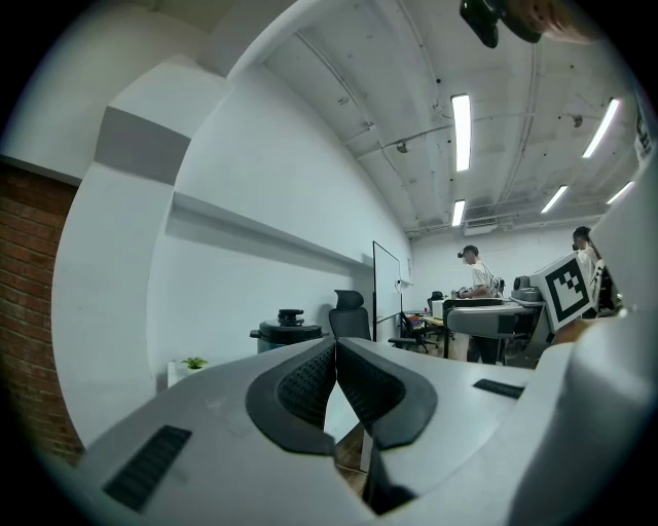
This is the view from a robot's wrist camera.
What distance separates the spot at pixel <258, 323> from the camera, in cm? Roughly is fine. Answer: That's 85 cm.
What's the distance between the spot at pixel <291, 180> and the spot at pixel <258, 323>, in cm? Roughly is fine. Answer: Best guess: 96 cm.
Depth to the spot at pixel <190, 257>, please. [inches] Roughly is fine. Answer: Somewhere near 24 in.
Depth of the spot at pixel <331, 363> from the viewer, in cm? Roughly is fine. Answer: Roughly 10 cm.
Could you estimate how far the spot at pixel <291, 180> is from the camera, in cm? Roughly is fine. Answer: Maybe 99 cm.
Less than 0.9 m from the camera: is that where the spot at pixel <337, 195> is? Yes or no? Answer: No
